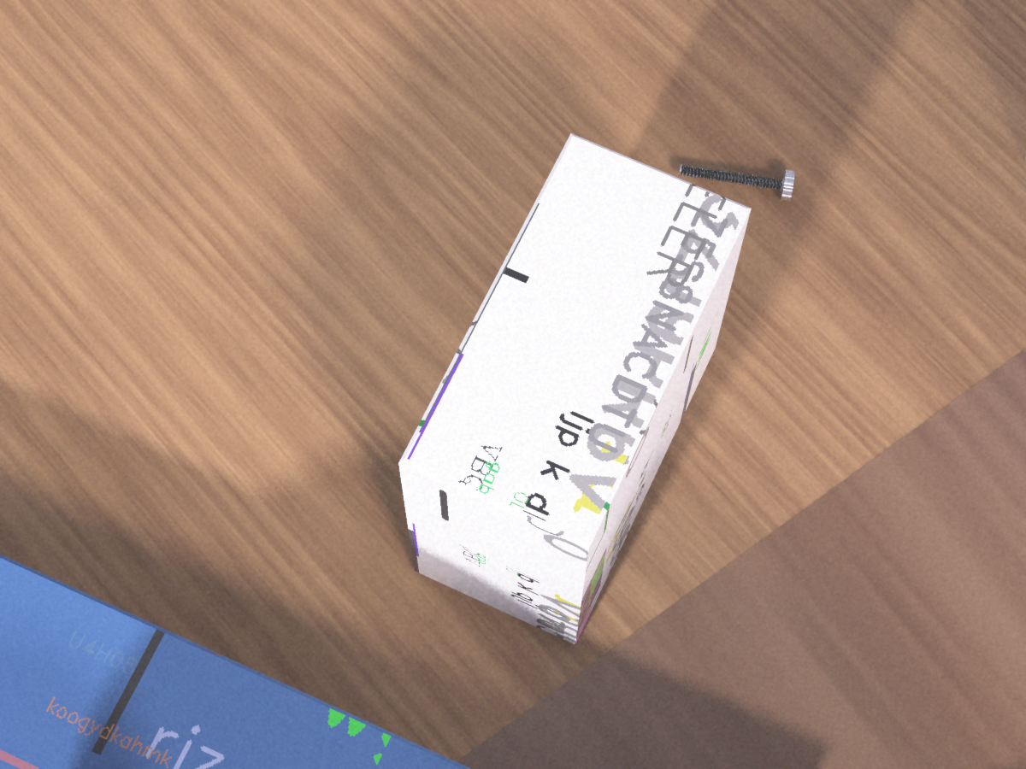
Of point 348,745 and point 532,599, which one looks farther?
point 532,599

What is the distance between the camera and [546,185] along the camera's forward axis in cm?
37.7

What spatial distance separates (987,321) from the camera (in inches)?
17.51

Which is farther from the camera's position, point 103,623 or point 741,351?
point 741,351

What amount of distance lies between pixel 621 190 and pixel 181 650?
12.1 cm

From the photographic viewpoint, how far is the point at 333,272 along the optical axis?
1.471ft

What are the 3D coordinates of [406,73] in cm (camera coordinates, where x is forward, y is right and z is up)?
(46.7, -2.5, 7.3)

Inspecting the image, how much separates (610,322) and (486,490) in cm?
4.0

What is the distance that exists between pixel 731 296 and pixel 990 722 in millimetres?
108

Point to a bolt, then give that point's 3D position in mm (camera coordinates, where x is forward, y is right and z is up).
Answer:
(744,179), at (452, 52, 46)

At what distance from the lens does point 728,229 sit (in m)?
0.37

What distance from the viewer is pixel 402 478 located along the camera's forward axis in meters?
0.36

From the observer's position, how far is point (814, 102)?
18.30 inches

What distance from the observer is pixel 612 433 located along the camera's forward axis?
14.14 inches

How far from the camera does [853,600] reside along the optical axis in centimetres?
42.1

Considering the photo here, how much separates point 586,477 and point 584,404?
1.4cm

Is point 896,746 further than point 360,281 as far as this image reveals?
No

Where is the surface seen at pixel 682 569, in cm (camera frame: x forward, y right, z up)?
(42.3, 3.6, -3.9)
